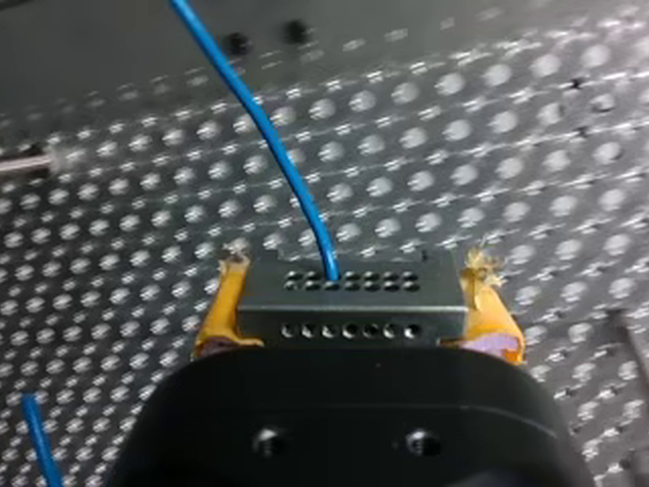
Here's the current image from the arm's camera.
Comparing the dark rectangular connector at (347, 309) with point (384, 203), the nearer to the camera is the dark rectangular connector at (347, 309).
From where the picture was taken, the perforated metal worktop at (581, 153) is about 257 mm away.
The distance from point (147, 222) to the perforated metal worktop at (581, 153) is 222 mm.
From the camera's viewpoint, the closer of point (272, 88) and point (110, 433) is point (272, 88).
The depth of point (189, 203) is 323 mm.
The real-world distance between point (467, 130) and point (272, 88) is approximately 94 mm.
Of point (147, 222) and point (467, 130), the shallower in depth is point (467, 130).
